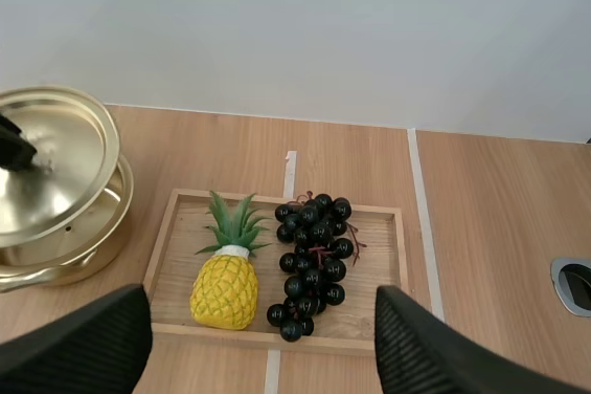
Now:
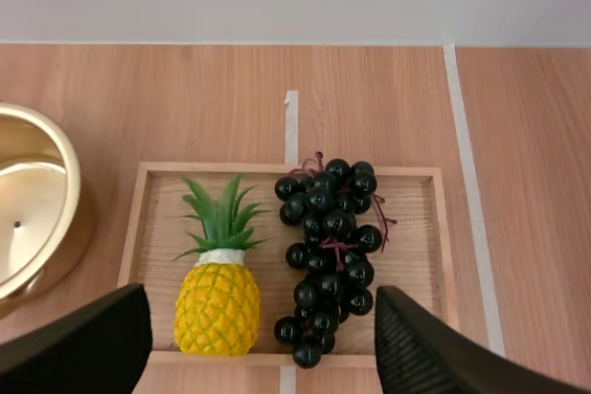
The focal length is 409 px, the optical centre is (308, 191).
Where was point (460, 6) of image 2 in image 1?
[417, 100]
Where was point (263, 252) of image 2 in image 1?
[261, 261]
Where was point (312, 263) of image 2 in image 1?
[300, 265]
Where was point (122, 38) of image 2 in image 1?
[167, 104]
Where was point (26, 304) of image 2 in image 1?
[66, 289]
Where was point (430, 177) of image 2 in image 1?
[393, 215]
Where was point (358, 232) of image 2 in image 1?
[335, 243]
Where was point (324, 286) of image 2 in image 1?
[308, 278]
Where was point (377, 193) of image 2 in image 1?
[352, 223]
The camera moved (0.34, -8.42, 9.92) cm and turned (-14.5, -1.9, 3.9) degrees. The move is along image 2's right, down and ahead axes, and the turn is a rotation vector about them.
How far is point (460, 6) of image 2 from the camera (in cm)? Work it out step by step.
Match in image 1: (417, 100)
Lens distortion: small
Without the rotation = (417, 100) rotated by (14.5, 1.9, -3.9) degrees = (432, -28)
Shift in y = -28 - 6 = -34 px
Pixels from centre = -28 - 191 = -219 px
Depth = (focal length * move down - pixels from centre * move ahead) / shift = (409 * (-8.42) - (-219) * 9.92) / (-34) = (-3443.78 - (-2172.48)) / (-34) = -1271.3 / (-34) = 37.4 cm
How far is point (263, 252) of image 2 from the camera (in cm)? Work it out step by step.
Match in image 1: (261, 261)
Lens distortion: small
Without the rotation = (261, 261) rotated by (14.5, 1.9, -3.9) degrees = (277, 159)
Shift in y = 159 - 252 = -93 px
Pixels from centre = 159 - 191 = -32 px
Depth = (focal length * move down - pixels from centre * move ahead) / shift = (409 * (-8.42) - (-32) * 9.92) / (-93) = (-3443.78 - (-317.44)) / (-93) = -3126.34 / (-93) = 33.6 cm
